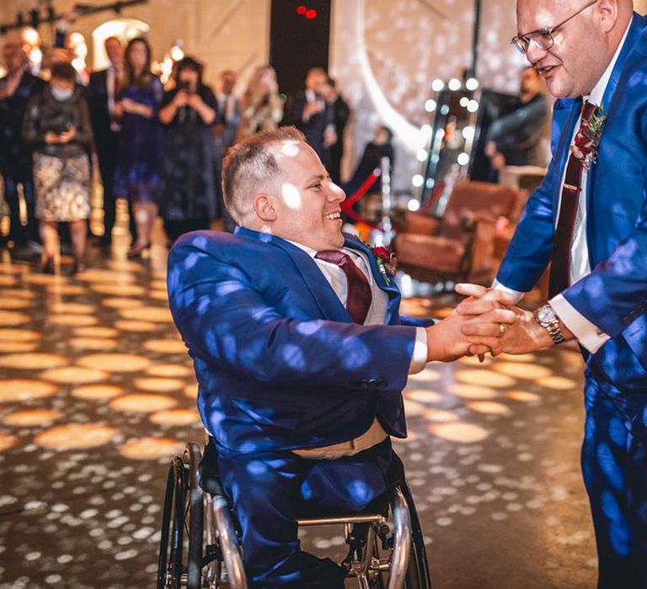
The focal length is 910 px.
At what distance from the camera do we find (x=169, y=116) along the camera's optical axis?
24.4 feet

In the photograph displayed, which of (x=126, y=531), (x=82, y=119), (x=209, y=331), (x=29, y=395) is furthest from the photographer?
(x=82, y=119)

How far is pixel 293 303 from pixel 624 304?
23.5 inches

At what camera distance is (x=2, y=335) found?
4.86 meters

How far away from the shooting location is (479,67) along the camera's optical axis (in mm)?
9859

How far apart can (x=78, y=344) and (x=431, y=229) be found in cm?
328

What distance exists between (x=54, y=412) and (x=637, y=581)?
2.53 metres

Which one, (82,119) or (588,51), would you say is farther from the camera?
(82,119)

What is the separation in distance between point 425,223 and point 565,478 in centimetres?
408

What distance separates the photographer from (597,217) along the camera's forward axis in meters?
1.74

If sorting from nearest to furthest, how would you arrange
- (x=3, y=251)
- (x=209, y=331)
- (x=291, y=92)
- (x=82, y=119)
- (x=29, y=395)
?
1. (x=209, y=331)
2. (x=29, y=395)
3. (x=82, y=119)
4. (x=3, y=251)
5. (x=291, y=92)

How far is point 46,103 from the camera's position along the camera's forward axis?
6.23m

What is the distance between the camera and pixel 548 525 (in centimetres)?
287

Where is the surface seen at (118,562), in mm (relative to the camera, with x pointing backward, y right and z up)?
(-2506, -565, -739)

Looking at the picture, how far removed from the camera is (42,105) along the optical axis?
6.23 meters

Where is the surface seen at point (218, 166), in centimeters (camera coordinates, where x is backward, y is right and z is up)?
(-786, -91, 111)

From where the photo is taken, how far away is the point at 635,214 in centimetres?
169

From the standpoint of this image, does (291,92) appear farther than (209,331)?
Yes

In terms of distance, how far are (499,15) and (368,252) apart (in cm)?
855

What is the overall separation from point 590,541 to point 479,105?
6.97 m

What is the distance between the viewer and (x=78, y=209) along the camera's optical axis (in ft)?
21.4

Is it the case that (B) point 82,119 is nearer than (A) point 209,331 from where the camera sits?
No

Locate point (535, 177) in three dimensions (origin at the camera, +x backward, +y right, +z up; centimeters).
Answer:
(-713, 166, 91)
